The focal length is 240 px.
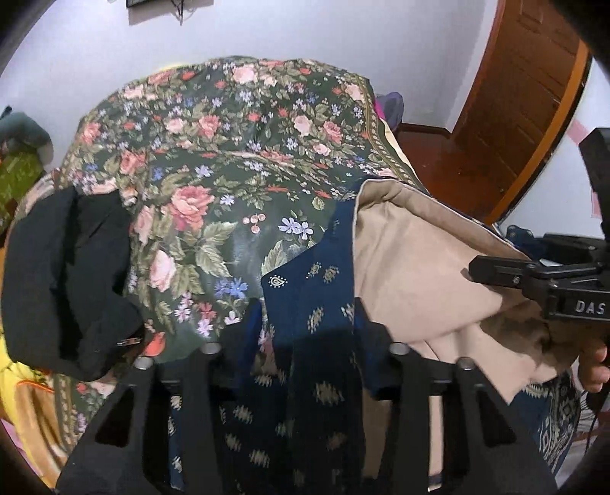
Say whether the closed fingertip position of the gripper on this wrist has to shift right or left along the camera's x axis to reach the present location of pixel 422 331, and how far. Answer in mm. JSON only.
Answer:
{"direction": "right", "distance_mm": 72}

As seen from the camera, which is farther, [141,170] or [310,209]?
[141,170]

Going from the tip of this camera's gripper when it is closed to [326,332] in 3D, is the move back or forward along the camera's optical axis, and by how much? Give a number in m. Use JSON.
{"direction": "back", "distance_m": 0.042}

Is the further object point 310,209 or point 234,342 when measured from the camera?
point 310,209

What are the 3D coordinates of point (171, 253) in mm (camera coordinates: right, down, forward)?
(-117, 6, 181)

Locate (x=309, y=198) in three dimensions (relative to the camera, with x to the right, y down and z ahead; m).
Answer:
(0.004, -0.046, 0.220)

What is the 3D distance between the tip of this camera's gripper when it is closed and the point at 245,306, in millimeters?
57

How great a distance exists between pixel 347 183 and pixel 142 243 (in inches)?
12.08

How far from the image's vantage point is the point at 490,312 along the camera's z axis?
118 millimetres

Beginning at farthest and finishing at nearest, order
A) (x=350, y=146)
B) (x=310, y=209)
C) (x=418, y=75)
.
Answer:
1. (x=418, y=75)
2. (x=350, y=146)
3. (x=310, y=209)

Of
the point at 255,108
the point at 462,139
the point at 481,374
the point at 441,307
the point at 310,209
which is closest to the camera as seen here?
the point at 481,374

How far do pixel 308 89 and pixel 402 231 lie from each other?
42.0 cm

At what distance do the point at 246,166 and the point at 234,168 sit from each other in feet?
0.049

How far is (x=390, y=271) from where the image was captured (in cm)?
14.2

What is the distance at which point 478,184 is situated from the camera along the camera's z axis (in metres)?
1.358

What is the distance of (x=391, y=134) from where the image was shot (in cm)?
54.5

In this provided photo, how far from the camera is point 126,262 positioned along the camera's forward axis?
0.674ft

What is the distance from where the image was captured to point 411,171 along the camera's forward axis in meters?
0.450

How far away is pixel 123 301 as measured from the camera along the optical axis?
175 millimetres

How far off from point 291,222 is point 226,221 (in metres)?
0.055

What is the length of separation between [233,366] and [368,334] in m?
0.051

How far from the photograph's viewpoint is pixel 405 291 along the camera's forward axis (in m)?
0.135

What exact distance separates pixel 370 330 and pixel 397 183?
10.9 cm

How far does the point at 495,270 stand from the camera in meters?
0.112

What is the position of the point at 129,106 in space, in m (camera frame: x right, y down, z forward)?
(-0.356, -0.283, 0.306)

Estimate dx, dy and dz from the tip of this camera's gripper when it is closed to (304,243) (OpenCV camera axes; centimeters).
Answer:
(0.0, -3.7, 5.3)

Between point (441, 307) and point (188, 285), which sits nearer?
point (441, 307)
